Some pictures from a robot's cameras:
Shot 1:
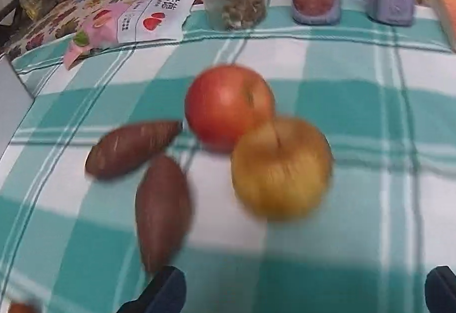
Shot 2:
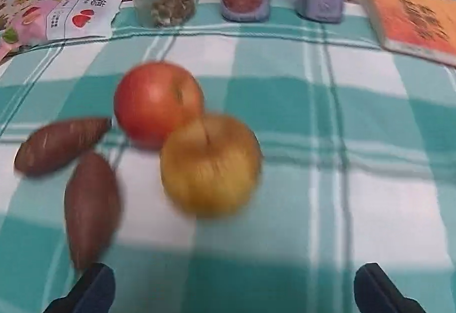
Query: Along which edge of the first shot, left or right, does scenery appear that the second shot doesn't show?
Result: Left
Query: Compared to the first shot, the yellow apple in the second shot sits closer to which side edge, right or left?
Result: Left
